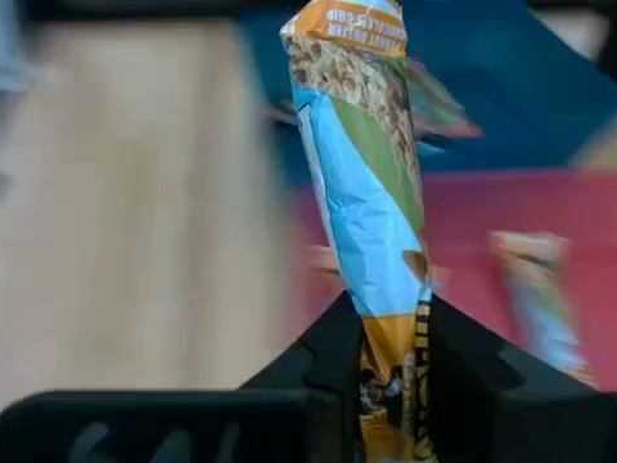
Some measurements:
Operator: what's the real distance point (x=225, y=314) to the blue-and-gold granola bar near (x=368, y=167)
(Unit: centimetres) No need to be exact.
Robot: 20 centimetres
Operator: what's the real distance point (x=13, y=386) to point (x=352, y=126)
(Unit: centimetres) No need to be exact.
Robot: 26 centimetres
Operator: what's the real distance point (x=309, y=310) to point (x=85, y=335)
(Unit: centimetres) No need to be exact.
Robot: 14 centimetres
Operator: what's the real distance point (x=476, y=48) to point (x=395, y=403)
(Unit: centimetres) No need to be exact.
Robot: 43 centimetres
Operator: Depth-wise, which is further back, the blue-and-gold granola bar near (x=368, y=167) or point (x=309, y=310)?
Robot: point (x=309, y=310)
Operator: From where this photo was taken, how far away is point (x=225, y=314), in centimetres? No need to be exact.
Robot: 27 centimetres
